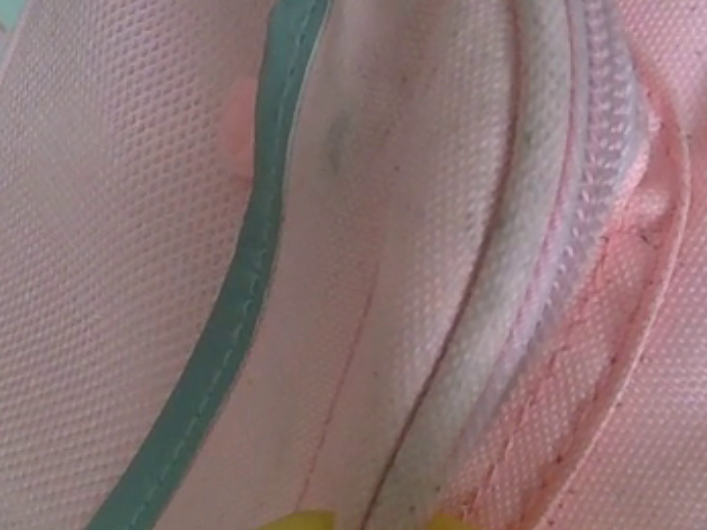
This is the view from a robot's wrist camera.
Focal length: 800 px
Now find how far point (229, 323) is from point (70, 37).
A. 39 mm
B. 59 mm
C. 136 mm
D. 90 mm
B
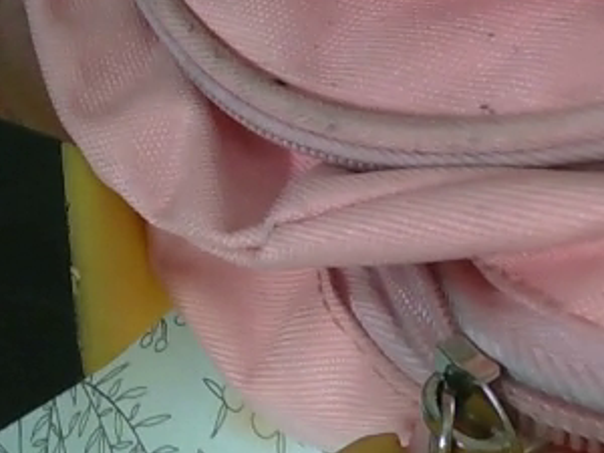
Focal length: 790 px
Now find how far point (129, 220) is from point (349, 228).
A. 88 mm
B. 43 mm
B
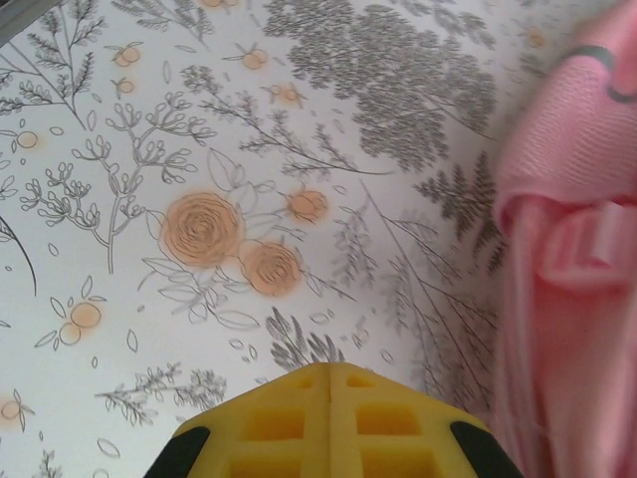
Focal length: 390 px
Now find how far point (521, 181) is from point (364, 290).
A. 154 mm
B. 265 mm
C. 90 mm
C
